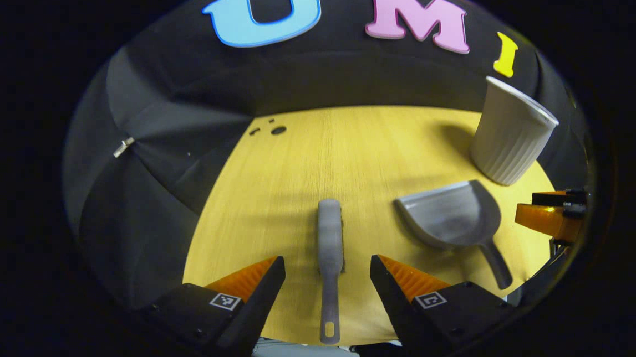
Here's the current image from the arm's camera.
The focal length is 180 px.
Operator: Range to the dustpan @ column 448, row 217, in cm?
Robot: about 26.1 cm
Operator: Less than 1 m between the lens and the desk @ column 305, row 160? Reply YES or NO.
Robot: YES
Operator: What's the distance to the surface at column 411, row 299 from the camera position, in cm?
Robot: about 6.2 cm
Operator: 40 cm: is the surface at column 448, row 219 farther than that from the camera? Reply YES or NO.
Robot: NO
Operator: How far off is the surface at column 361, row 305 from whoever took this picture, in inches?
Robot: about 7.8 in
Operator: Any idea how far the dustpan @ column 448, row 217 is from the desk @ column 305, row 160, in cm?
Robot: about 36.2 cm
